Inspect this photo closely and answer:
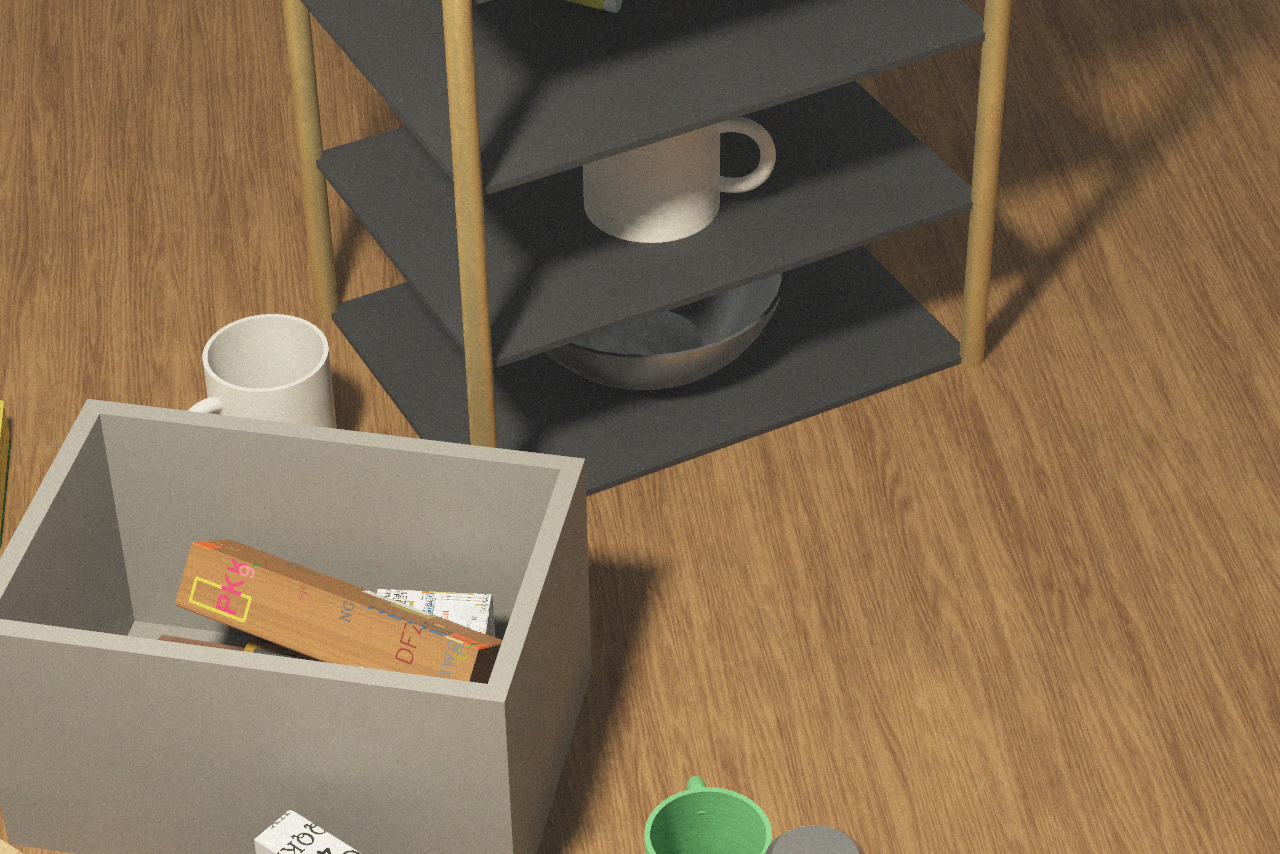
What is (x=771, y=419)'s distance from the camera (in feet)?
6.447

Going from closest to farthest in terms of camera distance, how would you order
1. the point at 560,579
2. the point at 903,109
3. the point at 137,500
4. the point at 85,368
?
the point at 560,579 → the point at 137,500 → the point at 85,368 → the point at 903,109

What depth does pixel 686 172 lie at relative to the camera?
1872mm

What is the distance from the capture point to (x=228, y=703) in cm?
157.4

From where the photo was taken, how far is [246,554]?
172.1cm

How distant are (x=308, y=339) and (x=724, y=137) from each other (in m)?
0.320

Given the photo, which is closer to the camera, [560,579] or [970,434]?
[560,579]

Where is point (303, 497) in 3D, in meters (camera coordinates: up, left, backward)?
(-0.042, 0.198, -1.729)

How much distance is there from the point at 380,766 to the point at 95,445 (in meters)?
0.283

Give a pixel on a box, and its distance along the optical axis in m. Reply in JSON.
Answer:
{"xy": [328, 615], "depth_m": 1.681}

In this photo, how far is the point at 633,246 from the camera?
1.898 meters

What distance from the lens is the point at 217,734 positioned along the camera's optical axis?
1.591 metres

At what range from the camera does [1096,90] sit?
227.7 centimetres

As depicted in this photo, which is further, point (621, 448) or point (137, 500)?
point (621, 448)

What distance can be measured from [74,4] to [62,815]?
934mm

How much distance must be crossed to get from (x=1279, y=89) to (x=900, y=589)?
65.5 cm

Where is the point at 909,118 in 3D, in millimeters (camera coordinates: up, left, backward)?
(237, -207, -2250)

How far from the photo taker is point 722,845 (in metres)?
1.600
